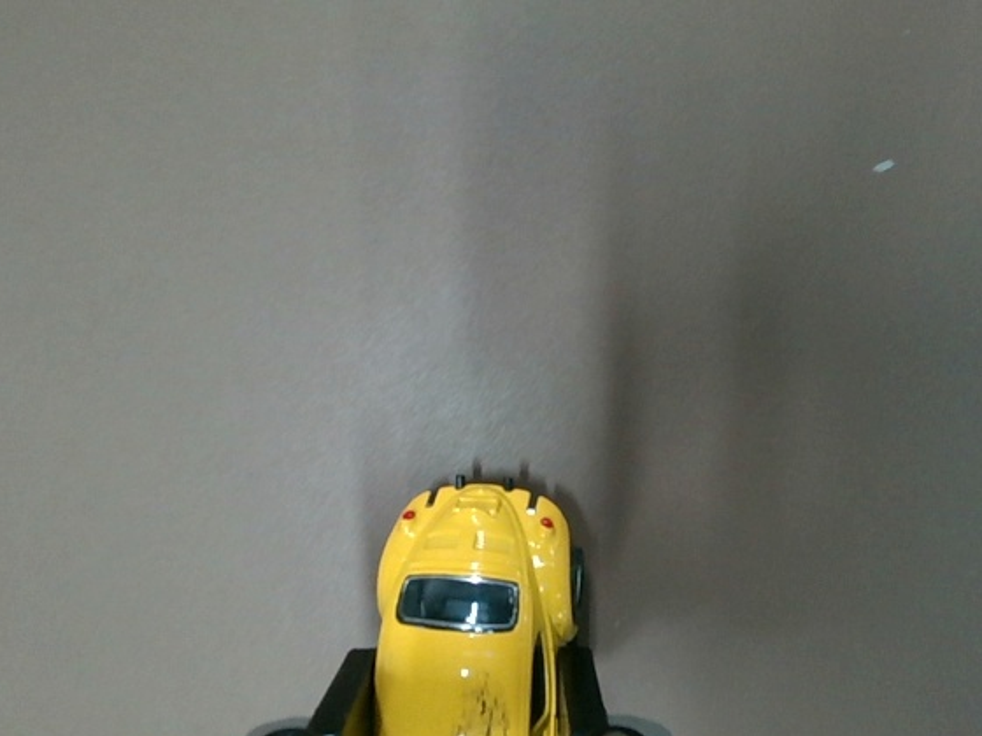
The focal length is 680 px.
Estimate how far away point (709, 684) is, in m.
0.166
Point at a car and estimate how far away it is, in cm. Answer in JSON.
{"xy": [470, 605], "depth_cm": 14.4}
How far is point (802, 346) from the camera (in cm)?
15.3
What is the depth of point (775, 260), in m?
0.151
